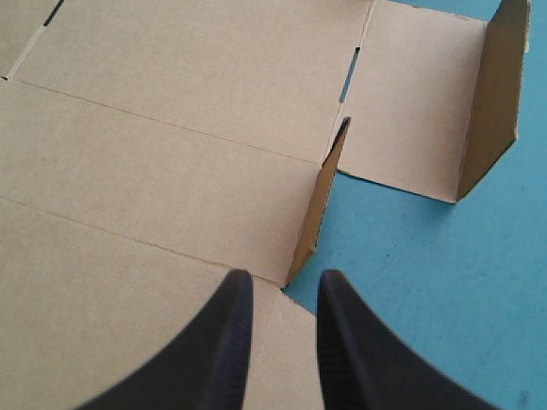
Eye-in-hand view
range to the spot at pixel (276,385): 30.9 cm
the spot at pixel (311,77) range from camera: 39.8 cm
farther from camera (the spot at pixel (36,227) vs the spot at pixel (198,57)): The spot at pixel (198,57)
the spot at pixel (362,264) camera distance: 33.7 cm
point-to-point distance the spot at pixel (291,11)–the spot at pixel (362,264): 24.4 cm
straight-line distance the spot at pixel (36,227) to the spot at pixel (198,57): 19.1 cm
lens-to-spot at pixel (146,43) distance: 41.4 cm
